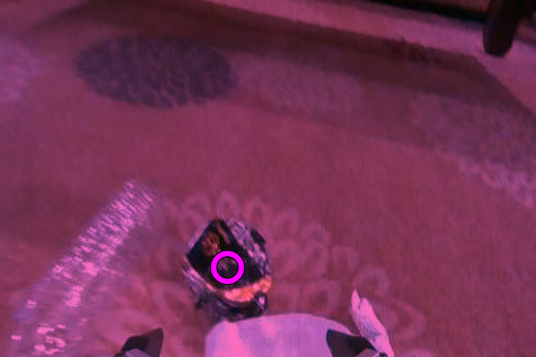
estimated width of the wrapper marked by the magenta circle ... 9.4 cm
